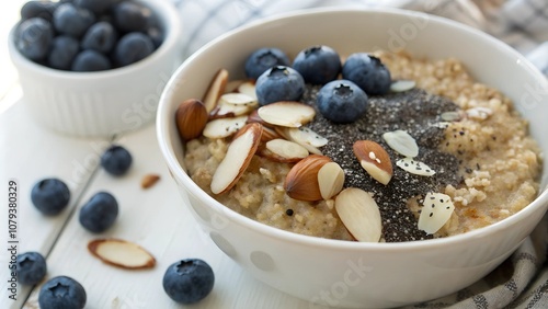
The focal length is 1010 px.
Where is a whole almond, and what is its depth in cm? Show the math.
Position in the image: (306, 179)
Edge pixels: (295, 198), (318, 155)
Size in pixels = sqrt((318 - 295)^2 + (198 - 155)^2) = 49 px
True size ≈ 1.4 cm
Distance from the camera = focal length * true size / size in pixels = 1010 * 1.4 / 49 = 28.9 cm
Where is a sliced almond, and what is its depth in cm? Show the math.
Position in the image: (237, 158)
Edge pixels: (215, 193), (258, 124)
Size in pixels = sqrt((258 - 215)^2 + (193 - 124)^2) = 81 px
True size ≈ 2.4 cm
Distance from the camera = focal length * true size / size in pixels = 1010 * 2.4 / 81 = 29.9 cm
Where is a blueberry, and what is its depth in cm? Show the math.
Position in the image: (367, 73)
Edge pixels: (346, 60), (389, 87)
Size in pixels = sqrt((389 - 346)^2 + (87 - 60)^2) = 51 px
True size ≈ 1.6 cm
Distance from the camera = focal length * true size / size in pixels = 1010 * 1.6 / 51 = 31.7 cm
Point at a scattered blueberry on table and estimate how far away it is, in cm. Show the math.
Position in the image: (189, 281)
Edge pixels: (163, 287), (213, 274)
Size in pixels = sqrt((213 - 163)^2 + (287 - 274)^2) = 52 px
True size ≈ 1.6 cm
Distance from the camera = focal length * true size / size in pixels = 1010 * 1.6 / 52 = 31.1 cm
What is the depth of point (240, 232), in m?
0.285
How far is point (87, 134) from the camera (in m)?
0.384
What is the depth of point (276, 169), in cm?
30.4
